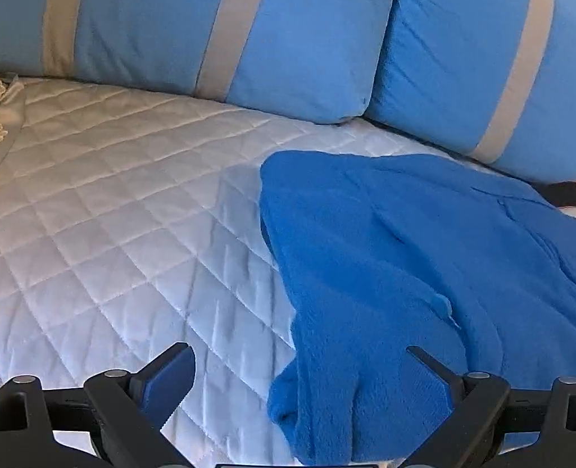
the spot at pixel (575,298) depth value = 12.0 inches.
the spot at pixel (182,140) depth = 17.2 inches.
nearer of the spot at pixel (318,194) and the spot at pixel (416,48) = The spot at pixel (318,194).
